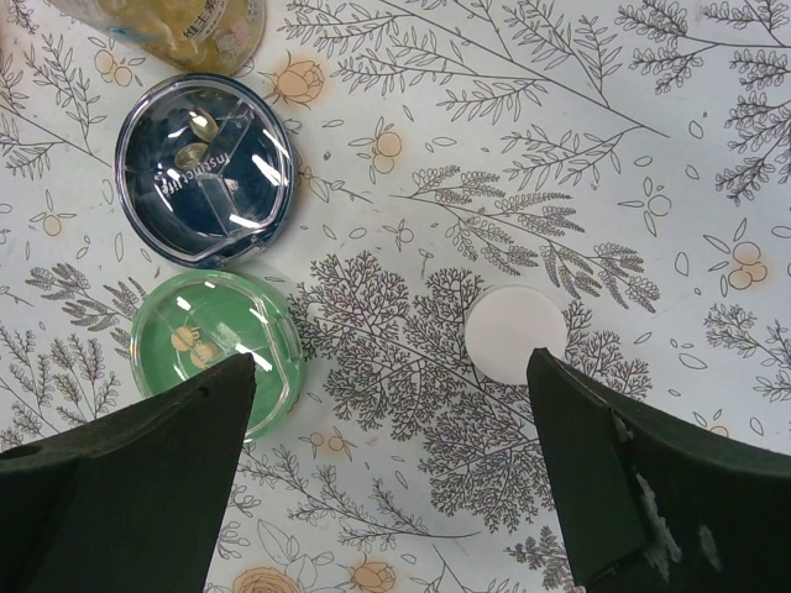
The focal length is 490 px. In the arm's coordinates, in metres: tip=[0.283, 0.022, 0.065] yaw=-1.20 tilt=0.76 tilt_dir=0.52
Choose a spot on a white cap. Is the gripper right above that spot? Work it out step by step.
White cap: pixel (512, 320)
Going straight down, the gripper lands at: (411, 331)
Error right in the picture ≈ 0.041 m
Error up in the picture ≈ 0.008 m
Picture right, in the arm's axes = (cos(yaw), sin(yaw)) = (cos(-1.20), sin(-1.20)) = (0.362, -0.932)
Picture up, in the arm's axes = (-sin(yaw), cos(yaw)) = (0.932, 0.362)
Move = error right × picture right + error up × picture up = 0.041 × (0.362, -0.932) + 0.008 × (0.932, 0.362) = (0.022, -0.035) m
Target = tip + move = (0.283, 0.022) + (0.022, -0.035) = (0.305, -0.013) m
Length of the move = √(0.022² + (-0.035)²) = 0.041 m
Lined up (within 0.02 m)? 0.041 ≥ 0.02, so no
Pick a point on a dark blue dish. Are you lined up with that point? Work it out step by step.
Dark blue dish: pixel (218, 206)
Going straight down, the gripper lands at: (411, 331)
Error right in the picture ≈ -0.076 m
Error up in the picture ≈ 0.051 m
Picture right, in the arm's axes = (cos(yaw), sin(yaw)) = (cos(-1.20), sin(-1.20)) = (0.362, -0.932)
Picture up, in the arm's axes = (-sin(yaw), cos(yaw)) = (0.932, 0.362)
Move = error right × picture right + error up × picture up = -0.076 × (0.362, -0.932) + 0.051 × (0.932, 0.362) = (0.020, 0.089) m
Target = tip + move = (0.283, 0.022) + (0.020, 0.089) = (0.303, 0.111) m
Length of the move = √(0.020² + 0.089²) = 0.091 m
Lined up (within 0.02 m)? 0.091 ≥ 0.02, so no
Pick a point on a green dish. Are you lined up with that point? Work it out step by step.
Green dish: pixel (204, 315)
Going straight down, the gripper lands at: (411, 331)
Error right in the picture ≈ -0.087 m
Error up in the picture ≈ 0.006 m
Picture right, in the arm's axes = (cos(yaw), sin(yaw)) = (cos(-1.20), sin(-1.20)) = (0.362, -0.932)
Picture up, in the arm's axes = (-sin(yaw), cos(yaw)) = (0.932, 0.362)
Move = error right × picture right + error up × picture up = -0.087 × (0.362, -0.932) + 0.006 × (0.932, 0.362) = (-0.026, 0.083) m
Target = tip + move = (0.283, 0.022) + (-0.026, 0.083) = (0.257, 0.105) m
Length of the move = √((-0.026)² + 0.083²) = 0.087 m
Lined up (within 0.02 m)? 0.087 ≥ 0.02, so no
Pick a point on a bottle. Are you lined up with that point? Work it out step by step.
Bottle: pixel (207, 36)
Going straight down, the gripper lands at: (411, 331)
Error right in the picture ≈ -0.068 m
Error up in the picture ≈ 0.108 m
Picture right, in the arm's axes = (cos(yaw), sin(yaw)) = (cos(-1.20), sin(-1.20)) = (0.362, -0.932)
Picture up, in the arm's axes = (-sin(yaw), cos(yaw)) = (0.932, 0.362)
Move = error right × picture right + error up × picture up = -0.068 × (0.362, -0.932) + 0.108 × (0.932, 0.362) = (0.076, 0.102) m
Target = tip + move = (0.283, 0.022) + (0.076, 0.102) = (0.359, 0.124) m
Length of the move = √(0.076² + 0.102²) = 0.127 m
Lined up (within 0.02 m)? 0.127 ≥ 0.02, so no
